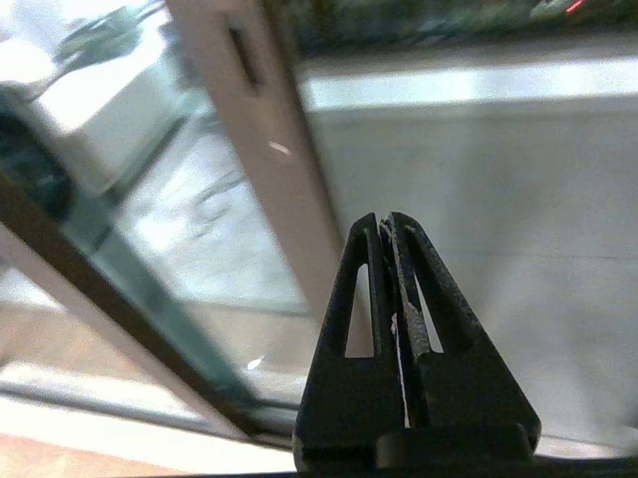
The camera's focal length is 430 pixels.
<question>Between pixel 603,218 and pixel 423,95, which is at greater depth?
[A] pixel 603,218 [B] pixel 423,95</question>
<answer>B</answer>
<question>Which is closest to the camera between pixel 473,137 and pixel 111,296?
[A] pixel 473,137 [B] pixel 111,296</question>
<answer>B</answer>
<question>Give the depth of pixel 552,202 relative to the camera.
[A] 0.90 m [B] 0.40 m [C] 0.60 m [D] 1.34 m</question>
<answer>D</answer>
<question>Which sits in front relative to the camera, pixel 119,305 or pixel 560,372?
[A] pixel 119,305 [B] pixel 560,372</question>
<answer>A</answer>
<question>distance pixel 552,202 and pixel 603,218
[A] 0.29 m [B] 0.15 m [C] 0.56 m [D] 1.08 m</question>
<answer>B</answer>
